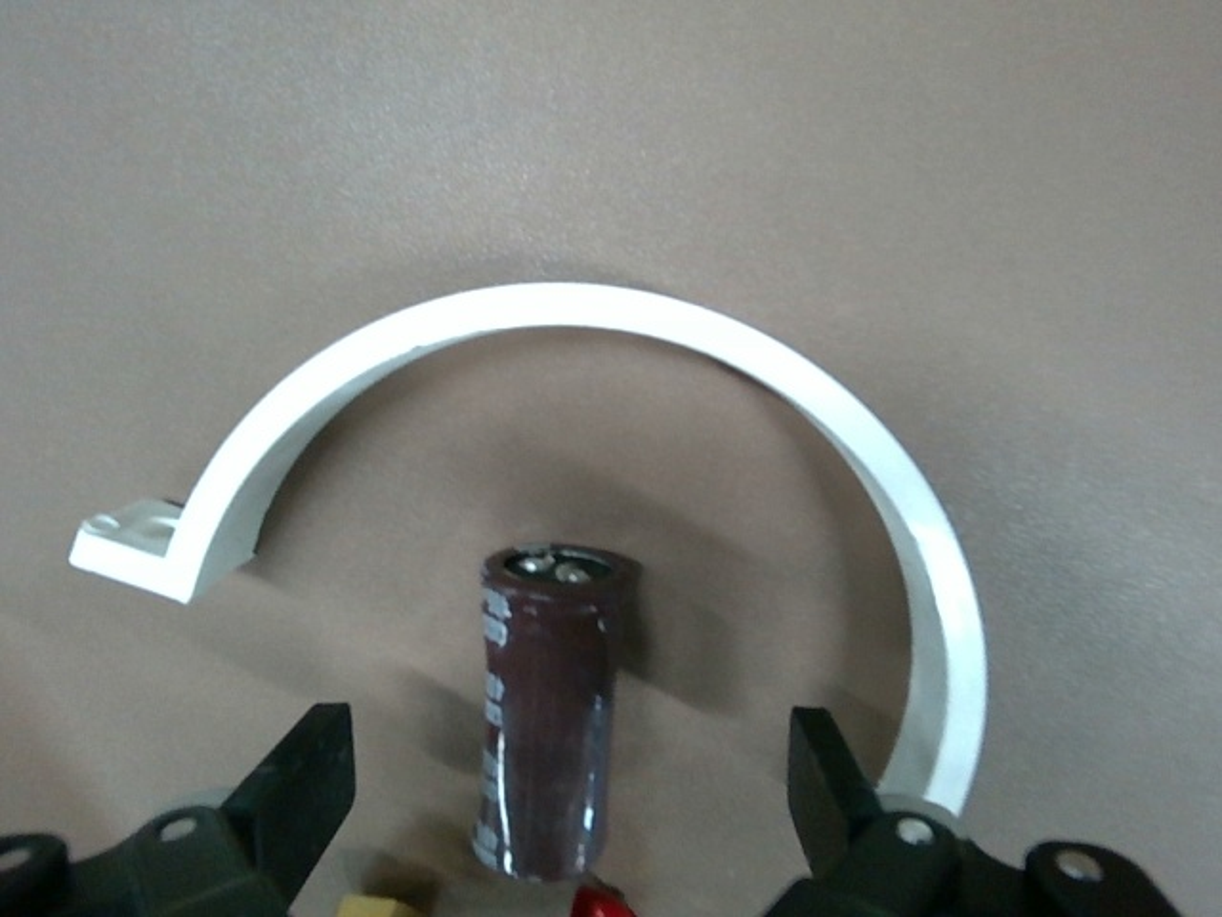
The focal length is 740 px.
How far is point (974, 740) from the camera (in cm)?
13.9
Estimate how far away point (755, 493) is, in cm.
15.8
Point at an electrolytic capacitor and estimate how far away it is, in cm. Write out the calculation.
Position in the image: (548, 705)
Endpoints: (551, 881), (561, 545)
Size in pixels = √((561 - 551)² + (881 - 545)²) = 336 px
True size ≈ 6.7 cm
Depth = focal length × true size / size in pixels = 740 × 6.7 / 336 = 14.8 cm
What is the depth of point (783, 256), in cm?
14.9
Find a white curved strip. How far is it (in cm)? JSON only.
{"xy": [573, 304], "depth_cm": 13.0}
